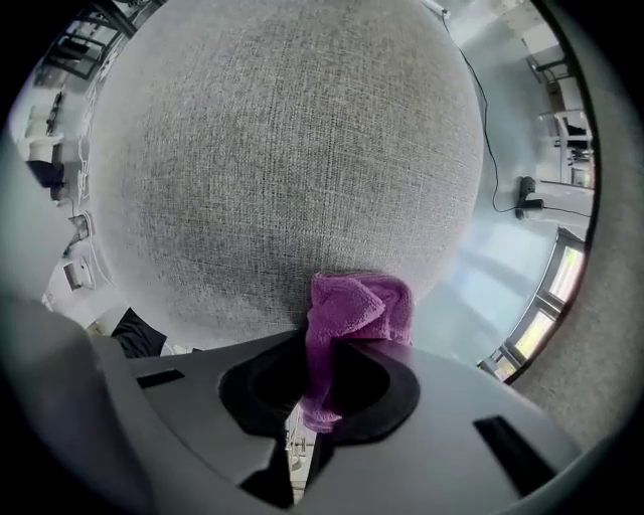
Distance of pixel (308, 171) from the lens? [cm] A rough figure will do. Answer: 10 centimetres.
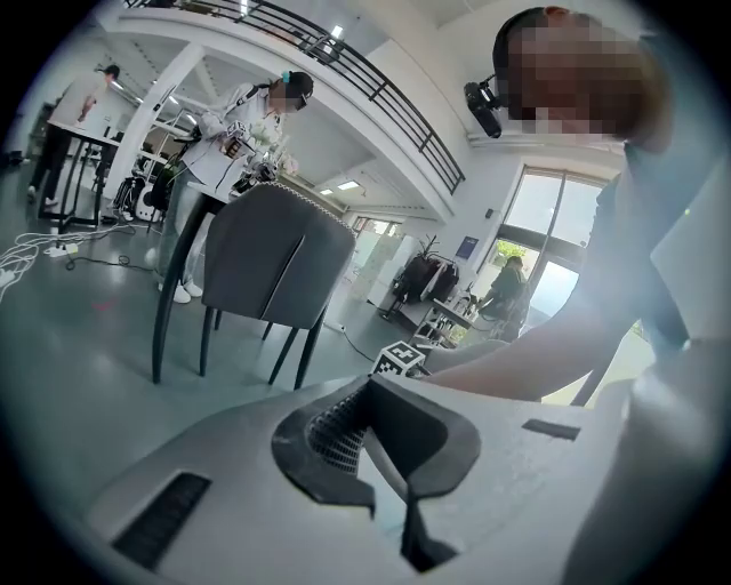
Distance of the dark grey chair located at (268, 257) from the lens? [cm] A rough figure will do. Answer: 42 centimetres.
